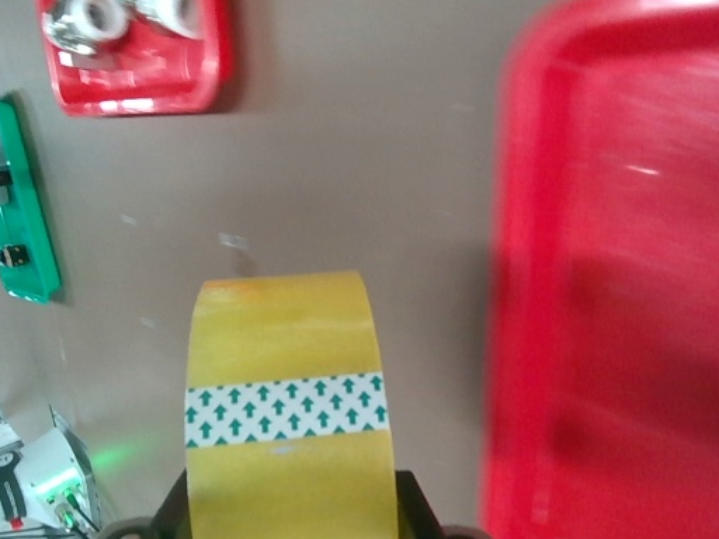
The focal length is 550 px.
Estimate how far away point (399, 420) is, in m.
0.40
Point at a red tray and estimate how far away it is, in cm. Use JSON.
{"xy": [648, 309], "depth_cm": 25.5}
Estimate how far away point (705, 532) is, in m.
0.26
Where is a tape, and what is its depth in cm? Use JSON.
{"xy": [289, 451], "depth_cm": 13.3}
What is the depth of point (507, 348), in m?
0.28
